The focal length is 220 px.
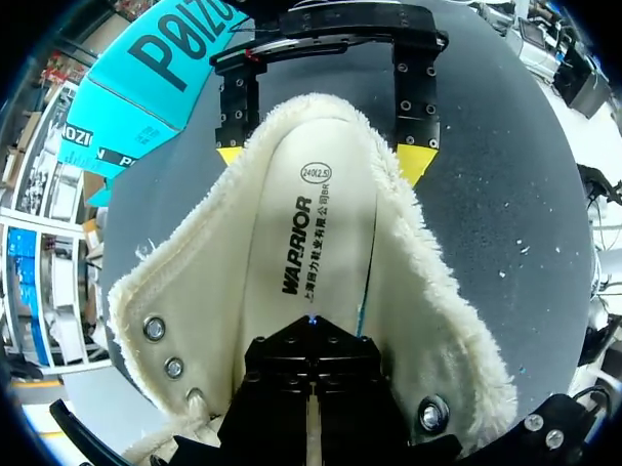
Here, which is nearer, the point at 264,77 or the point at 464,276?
the point at 464,276

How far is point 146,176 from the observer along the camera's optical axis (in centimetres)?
20.7

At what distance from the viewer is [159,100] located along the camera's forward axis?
165 millimetres

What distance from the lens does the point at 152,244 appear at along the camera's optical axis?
0.592ft

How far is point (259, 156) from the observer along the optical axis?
101mm

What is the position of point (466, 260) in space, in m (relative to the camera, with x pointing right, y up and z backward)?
(0.091, -0.015, -0.103)

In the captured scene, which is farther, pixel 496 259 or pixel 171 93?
pixel 171 93

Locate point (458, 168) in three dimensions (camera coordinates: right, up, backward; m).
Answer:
(0.094, 0.043, -0.111)

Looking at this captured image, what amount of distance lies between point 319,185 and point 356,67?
0.134 m

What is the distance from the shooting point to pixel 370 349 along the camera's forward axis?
0.227ft

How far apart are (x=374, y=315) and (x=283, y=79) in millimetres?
204

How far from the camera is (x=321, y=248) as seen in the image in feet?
0.338

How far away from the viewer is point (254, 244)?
0.112 meters

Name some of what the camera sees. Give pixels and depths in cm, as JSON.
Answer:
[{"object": "insole", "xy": [309, 226], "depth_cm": 10.5}]

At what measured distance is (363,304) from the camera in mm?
98

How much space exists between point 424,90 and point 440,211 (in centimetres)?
6.9

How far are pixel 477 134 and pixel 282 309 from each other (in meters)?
0.174

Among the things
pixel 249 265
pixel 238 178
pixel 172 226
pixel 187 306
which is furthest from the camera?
pixel 172 226
